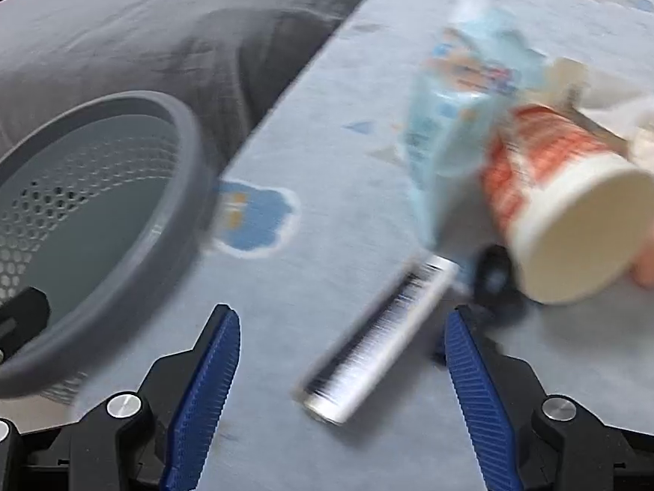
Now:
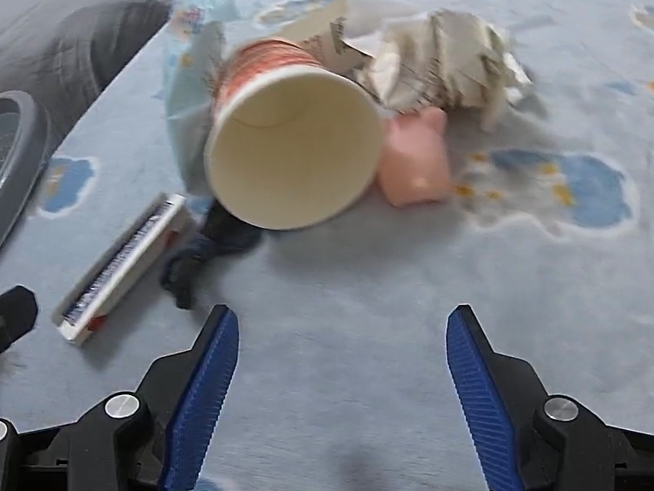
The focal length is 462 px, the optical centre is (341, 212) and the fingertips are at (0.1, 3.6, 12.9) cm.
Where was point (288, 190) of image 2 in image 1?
[574, 270]
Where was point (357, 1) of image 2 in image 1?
[594, 72]
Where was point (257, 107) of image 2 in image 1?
[593, 197]
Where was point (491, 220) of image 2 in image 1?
out of view
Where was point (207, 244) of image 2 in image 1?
[482, 314]
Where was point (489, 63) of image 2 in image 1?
out of view
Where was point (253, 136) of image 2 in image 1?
[576, 222]
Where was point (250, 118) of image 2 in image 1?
[582, 206]
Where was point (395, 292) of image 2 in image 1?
[653, 368]
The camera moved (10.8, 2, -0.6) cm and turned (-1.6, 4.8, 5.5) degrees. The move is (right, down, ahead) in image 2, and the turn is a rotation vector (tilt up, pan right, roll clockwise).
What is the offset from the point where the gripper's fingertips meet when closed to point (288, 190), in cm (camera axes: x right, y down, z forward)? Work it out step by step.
Same point in image 1: (574, 270)
Lens distortion: too large to triangulate
Depth ≈ 19.2 cm
Right of the camera = (x - centre x) * depth / focal length = (288 - 341) * 19.2 / 462 = -2.2 cm
Down from the camera = (y - centre y) * depth / focal length = (190 - 212) * 19.2 / 462 = -0.9 cm
Offset = (right, down, depth) - fingertips = (-2.2, -0.9, 19.2) - (0.1, 3.6, 12.9) = (-2.3, -4.5, 6.3) cm
Between the fingers? no
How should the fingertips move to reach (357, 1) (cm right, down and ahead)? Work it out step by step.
Same point in image 1: (594, 72)
Lens distortion: too large to triangulate
Depth ≈ 23.3 cm
Right of the camera ≈ 0.9 cm
Down from the camera ≈ -11.5 cm
Offset = (right, down, depth) - fingertips = (0.9, -11.5, 23.3) - (0.1, 3.6, 12.9) = (0.8, -15.1, 10.4) cm
Between the fingers? no
